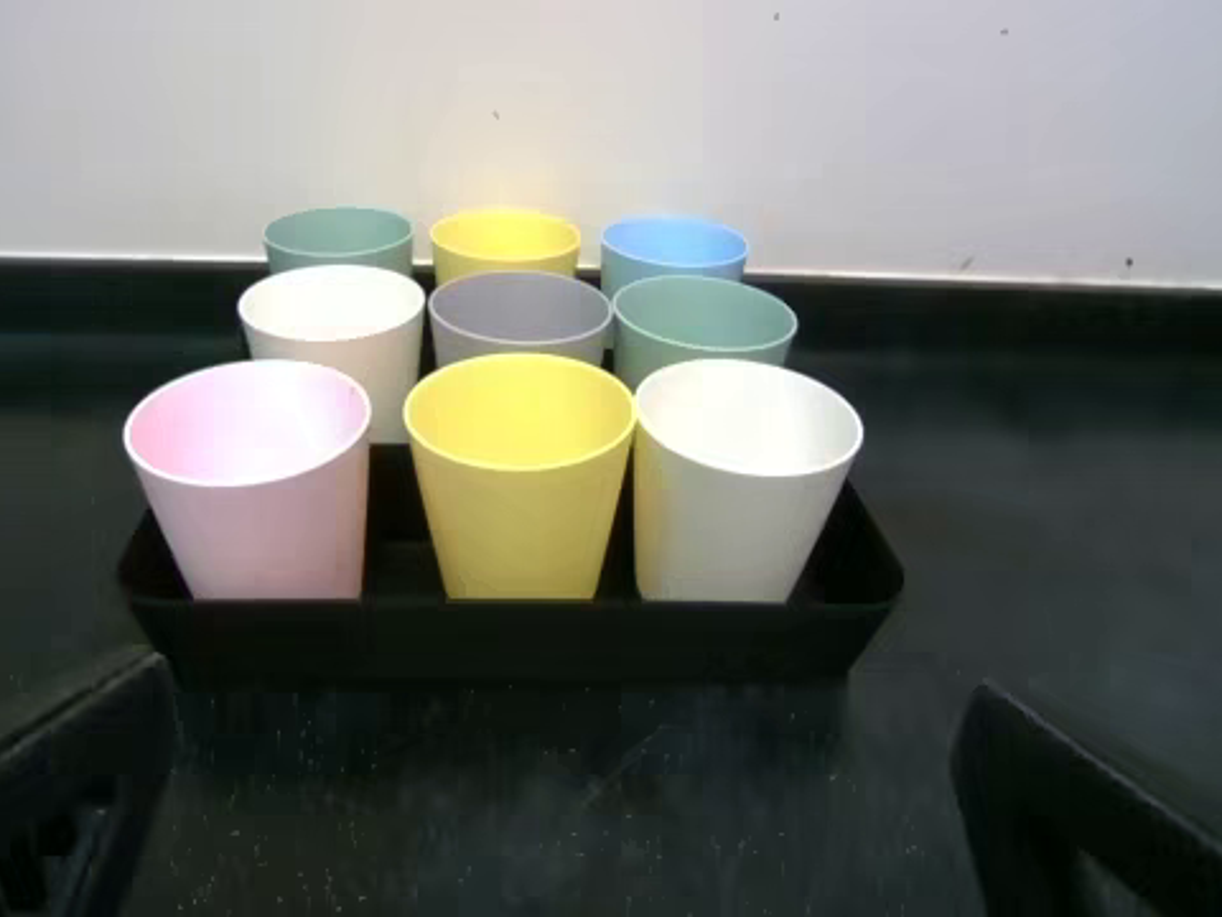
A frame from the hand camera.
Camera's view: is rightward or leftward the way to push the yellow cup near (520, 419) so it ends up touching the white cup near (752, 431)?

Rightward

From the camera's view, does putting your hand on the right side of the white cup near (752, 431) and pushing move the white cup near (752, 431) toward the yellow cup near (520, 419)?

Yes

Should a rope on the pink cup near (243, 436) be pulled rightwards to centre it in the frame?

Yes

